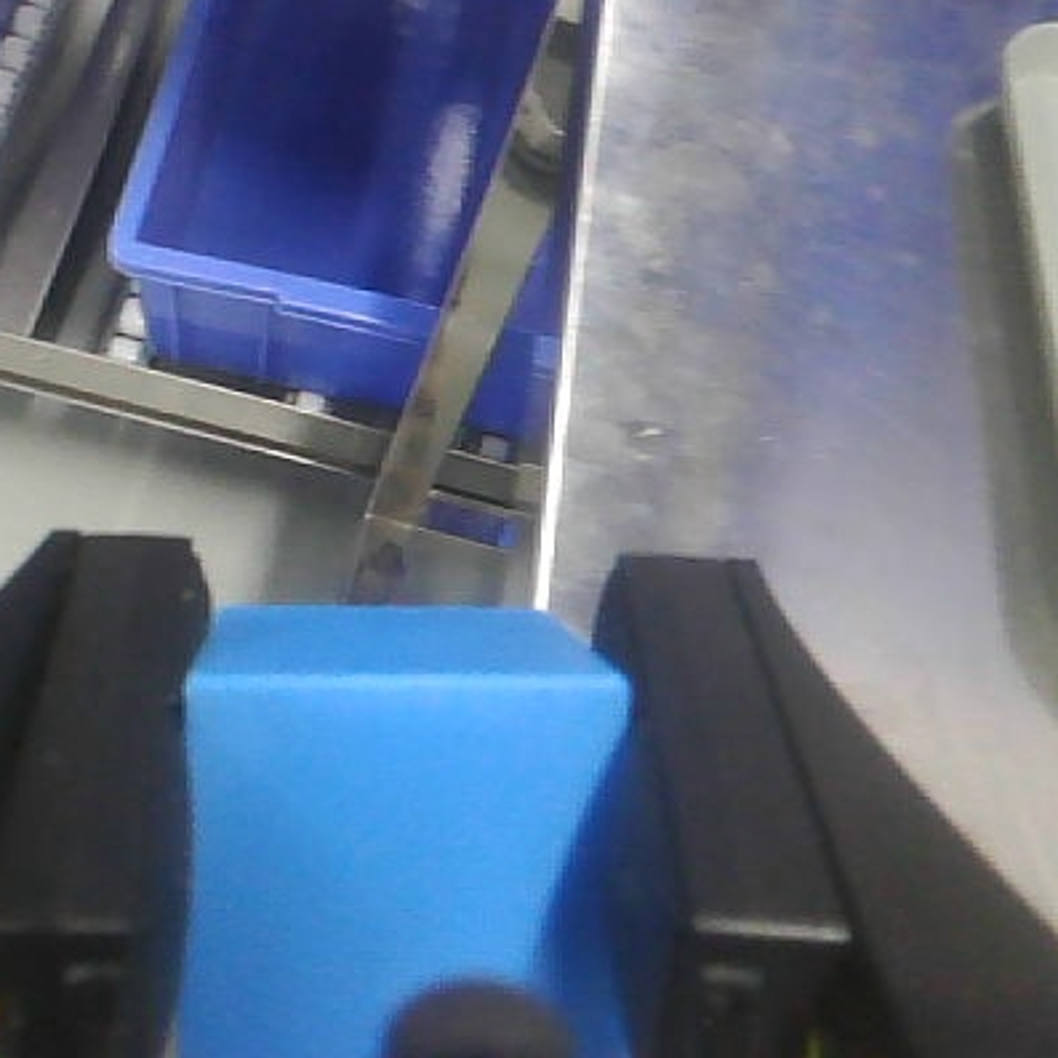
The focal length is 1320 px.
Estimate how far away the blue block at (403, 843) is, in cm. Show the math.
True size ≈ 3.0 cm
Endpoints: (400, 1003), (409, 608)
Size in pixels = sqrt((409 - 400)^2 + (1003 - 608)^2) = 395 px
Distance from the camera = focal length * true size / size in pixels = 1320 * 3.0 / 395 = 10.0 cm
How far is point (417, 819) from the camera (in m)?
0.10
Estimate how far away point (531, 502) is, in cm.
33.1
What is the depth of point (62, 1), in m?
1.07
